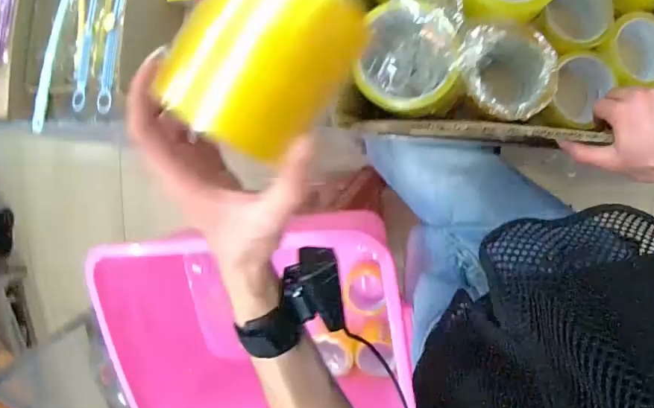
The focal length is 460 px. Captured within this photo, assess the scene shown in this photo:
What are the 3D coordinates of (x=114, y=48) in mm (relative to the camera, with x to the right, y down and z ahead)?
(-292, -193, 541)

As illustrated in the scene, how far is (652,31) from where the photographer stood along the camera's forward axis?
42.7cm

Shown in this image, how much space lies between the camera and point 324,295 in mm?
338

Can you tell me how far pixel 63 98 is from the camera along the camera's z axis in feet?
2.129

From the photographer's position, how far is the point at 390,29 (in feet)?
1.137

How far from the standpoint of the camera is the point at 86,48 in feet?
1.849

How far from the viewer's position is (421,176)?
59.1 cm

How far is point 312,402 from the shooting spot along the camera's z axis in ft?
1.127

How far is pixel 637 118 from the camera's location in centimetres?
31.6

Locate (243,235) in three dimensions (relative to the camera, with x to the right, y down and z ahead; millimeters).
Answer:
(-50, 19, 272)

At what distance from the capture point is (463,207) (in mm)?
536
